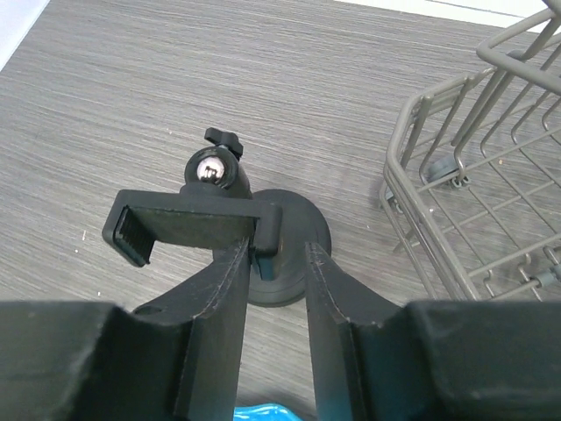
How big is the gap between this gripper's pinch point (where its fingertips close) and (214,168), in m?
0.050

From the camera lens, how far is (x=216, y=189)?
0.509 feet

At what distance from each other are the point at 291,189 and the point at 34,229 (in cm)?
28.5

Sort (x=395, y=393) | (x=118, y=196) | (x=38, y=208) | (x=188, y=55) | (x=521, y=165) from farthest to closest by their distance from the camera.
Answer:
(x=188, y=55) > (x=38, y=208) > (x=521, y=165) > (x=118, y=196) > (x=395, y=393)

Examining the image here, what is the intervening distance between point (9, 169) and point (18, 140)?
3.9 centimetres

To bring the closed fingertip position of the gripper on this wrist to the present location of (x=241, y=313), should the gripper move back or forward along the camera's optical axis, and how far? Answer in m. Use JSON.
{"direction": "back", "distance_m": 0.022}

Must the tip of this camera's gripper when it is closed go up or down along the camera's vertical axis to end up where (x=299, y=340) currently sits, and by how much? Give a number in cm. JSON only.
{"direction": "down", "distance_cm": 9.6}

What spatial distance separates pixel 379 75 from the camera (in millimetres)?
374

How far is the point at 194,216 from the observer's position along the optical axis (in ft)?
0.461

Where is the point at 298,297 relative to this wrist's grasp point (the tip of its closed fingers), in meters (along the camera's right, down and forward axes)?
(0.017, 0.060, 0.155)

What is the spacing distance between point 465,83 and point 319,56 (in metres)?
0.241

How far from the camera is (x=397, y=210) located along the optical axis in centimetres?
31.9

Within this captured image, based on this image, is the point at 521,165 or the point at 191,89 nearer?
the point at 521,165

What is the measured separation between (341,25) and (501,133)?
8.49 inches

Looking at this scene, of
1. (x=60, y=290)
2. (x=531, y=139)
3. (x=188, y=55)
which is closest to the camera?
(x=531, y=139)

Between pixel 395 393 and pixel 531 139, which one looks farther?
pixel 531 139

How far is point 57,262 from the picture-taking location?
0.355 metres

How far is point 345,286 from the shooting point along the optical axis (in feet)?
0.305

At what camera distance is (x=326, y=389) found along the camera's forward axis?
0.261 feet

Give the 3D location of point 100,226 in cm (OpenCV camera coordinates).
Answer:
(-19.3, 1.8, 36.2)

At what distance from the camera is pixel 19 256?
36.4cm

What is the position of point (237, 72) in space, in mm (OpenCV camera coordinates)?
(-53, -162, 402)

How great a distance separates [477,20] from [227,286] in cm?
44.5

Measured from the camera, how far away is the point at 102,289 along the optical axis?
339 mm

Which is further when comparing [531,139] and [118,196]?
[531,139]

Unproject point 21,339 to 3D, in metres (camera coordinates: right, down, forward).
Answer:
(-0.024, 0.012, 0.032)

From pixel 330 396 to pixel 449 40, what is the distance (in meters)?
0.416
